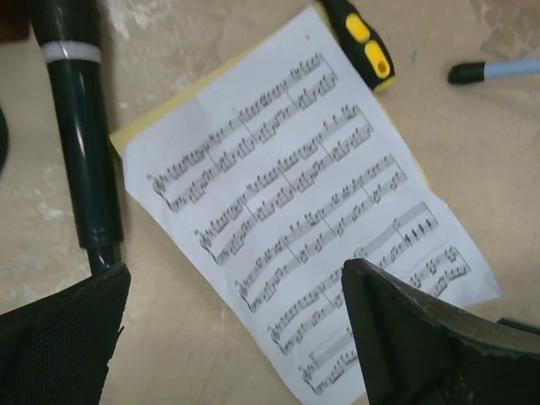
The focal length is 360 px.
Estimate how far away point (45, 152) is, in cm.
27.2
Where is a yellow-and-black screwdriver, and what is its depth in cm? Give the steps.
Location: (360, 40)
Opposite edges: (344, 50), (373, 30)
Span in the image = √((373 - 344)² + (50 - 30)²) = 35 px
True span ≈ 2.6 cm
Depth = focal length × true span / span in the image = 360 × 2.6 / 35 = 26.7 cm
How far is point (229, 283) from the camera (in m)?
0.300
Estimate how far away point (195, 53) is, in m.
0.286
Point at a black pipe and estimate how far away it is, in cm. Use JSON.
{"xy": [64, 18], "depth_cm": 23.5}
